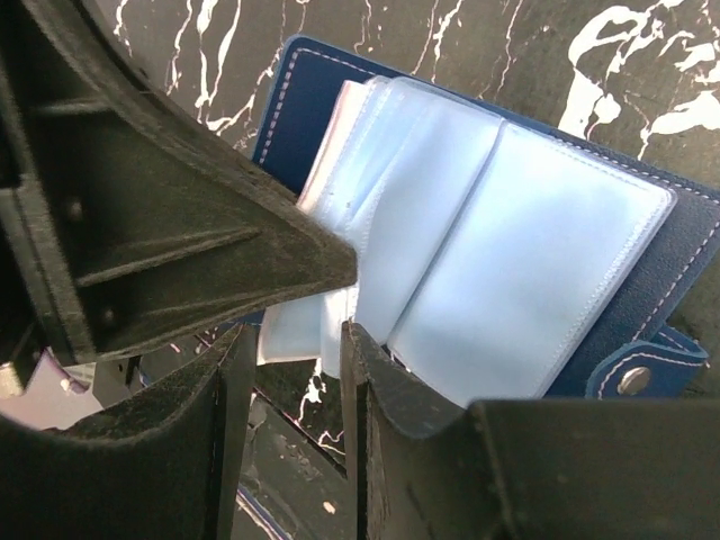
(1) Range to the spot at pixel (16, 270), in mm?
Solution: 108 mm.
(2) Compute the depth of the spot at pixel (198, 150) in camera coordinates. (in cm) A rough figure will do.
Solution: 12 cm.
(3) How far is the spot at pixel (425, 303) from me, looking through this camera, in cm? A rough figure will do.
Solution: 16 cm.
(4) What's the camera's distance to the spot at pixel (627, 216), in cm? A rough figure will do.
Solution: 14 cm.
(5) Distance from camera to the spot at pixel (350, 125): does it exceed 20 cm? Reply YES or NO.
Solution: NO.
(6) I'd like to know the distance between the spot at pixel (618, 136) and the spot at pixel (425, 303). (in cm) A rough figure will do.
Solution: 8 cm.
